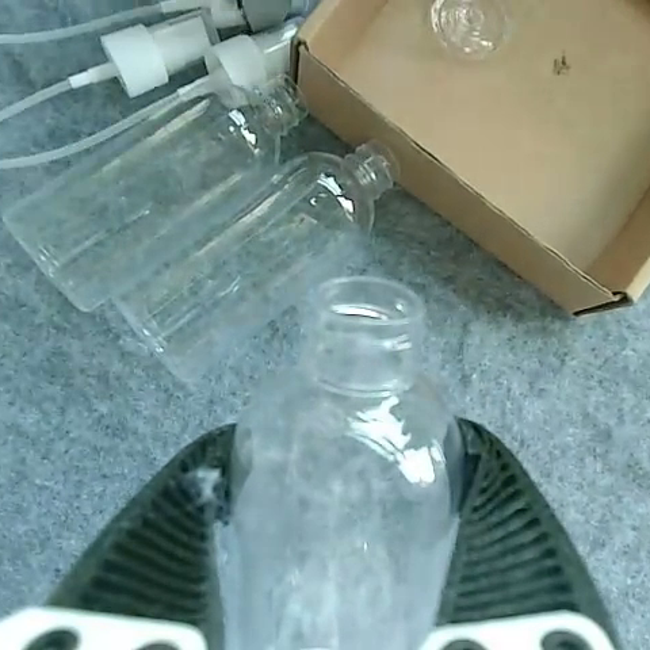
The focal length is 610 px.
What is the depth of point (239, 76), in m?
0.229
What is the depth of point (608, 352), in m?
0.254
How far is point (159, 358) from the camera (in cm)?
22.7
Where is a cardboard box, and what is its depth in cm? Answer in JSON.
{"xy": [576, 168], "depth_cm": 26.3}
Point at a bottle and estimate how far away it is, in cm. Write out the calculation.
Position in the image: (107, 224)
Endpoints: (40, 269), (296, 96)
Apparent size = sqrt((296 - 40)^2 + (269 - 96)^2) = 309 px
True size: about 11.5 cm
Distance = focal length * true size / apparent size = 610 * 11.5 / 309 = 22.7 cm
